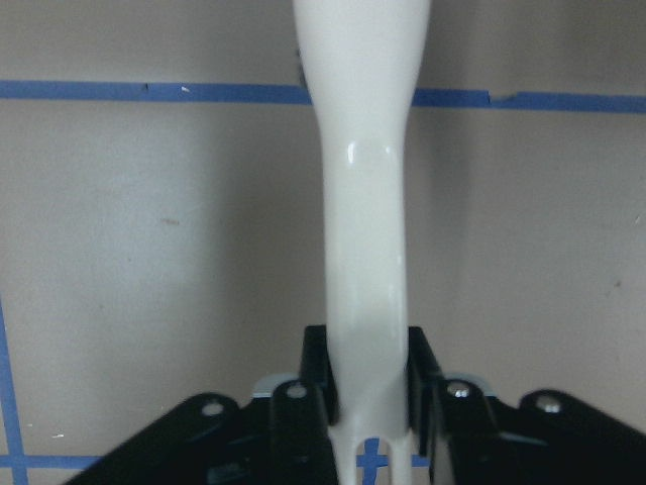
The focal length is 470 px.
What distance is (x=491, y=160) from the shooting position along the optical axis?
27.8 centimetres

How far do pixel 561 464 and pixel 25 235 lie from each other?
29.7cm

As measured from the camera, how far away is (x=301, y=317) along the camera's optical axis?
0.982ft

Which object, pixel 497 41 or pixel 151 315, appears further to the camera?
pixel 151 315

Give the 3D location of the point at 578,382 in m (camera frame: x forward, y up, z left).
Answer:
(0.318, -0.095, -0.167)

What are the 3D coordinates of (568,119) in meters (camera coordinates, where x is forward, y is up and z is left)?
(0.275, 0.071, -0.138)

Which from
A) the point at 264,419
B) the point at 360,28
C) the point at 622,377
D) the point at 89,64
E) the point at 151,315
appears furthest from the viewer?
the point at 622,377

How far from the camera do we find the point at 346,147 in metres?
0.14

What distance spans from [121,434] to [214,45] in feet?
0.84

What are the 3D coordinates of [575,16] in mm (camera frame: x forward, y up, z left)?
(261, 125, -136)

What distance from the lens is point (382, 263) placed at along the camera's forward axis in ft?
0.45

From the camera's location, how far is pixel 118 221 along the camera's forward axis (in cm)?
28.0

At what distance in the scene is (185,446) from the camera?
0.09 m

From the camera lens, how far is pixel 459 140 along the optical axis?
0.902 feet

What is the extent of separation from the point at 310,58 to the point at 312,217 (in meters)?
0.15

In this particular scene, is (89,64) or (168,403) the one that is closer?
(89,64)

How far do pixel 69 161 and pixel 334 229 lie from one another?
205 mm

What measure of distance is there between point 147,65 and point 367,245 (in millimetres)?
193

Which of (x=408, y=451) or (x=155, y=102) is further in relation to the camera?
(x=155, y=102)

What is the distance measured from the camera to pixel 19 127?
0.27 m

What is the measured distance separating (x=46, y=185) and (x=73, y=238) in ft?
0.11

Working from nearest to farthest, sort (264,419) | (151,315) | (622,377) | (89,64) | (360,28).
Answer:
(264,419)
(360,28)
(89,64)
(151,315)
(622,377)

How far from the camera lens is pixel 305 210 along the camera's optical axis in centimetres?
28.2
